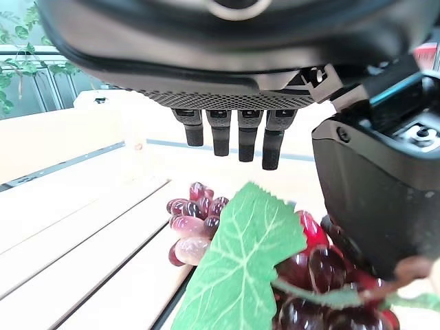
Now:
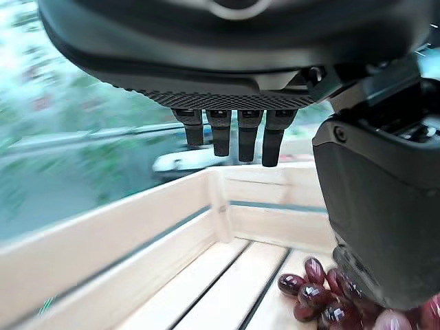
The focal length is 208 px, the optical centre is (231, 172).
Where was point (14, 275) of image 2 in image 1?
out of view
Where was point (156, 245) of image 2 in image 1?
[52, 176]
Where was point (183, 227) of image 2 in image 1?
[88, 160]
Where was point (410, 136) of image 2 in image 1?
on the gripper
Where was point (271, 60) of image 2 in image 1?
on the gripper
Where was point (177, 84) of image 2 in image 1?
on the gripper
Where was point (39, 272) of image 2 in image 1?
out of view
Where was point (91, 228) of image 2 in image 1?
out of view
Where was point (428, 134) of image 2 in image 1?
on the gripper
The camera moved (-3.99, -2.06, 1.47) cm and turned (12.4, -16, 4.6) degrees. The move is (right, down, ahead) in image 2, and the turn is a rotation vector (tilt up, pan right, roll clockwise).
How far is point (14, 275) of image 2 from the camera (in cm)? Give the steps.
Same point in image 1: out of view, so can't triangulate
Depth ~ 18.6 cm
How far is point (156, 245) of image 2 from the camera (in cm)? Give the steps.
Same point in image 1: (52, 176)
Lens distortion: small
Corrected for the turn = (52, 176) rotated by (-12.4, 16, -4.6) degrees = (134, 228)
Shift in x = 134 - 156 = -22 px
Pixels from centre = 134 - 231 = -97 px
Depth = (focal length * move right - pixels from centre * move ahead) / shift = (208 * (-3.99) - (-97) * 1.47) / (-22) = (-829.92 - (-142.59)) / (-22) = -687.33 / (-22) = 31.2 cm
